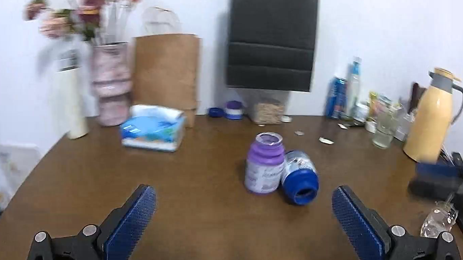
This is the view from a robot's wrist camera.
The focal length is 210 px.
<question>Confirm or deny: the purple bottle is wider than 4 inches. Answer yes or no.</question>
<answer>no</answer>
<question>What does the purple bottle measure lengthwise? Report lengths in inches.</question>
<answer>4.1</answer>
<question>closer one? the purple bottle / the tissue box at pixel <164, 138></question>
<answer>purple bottle</answer>
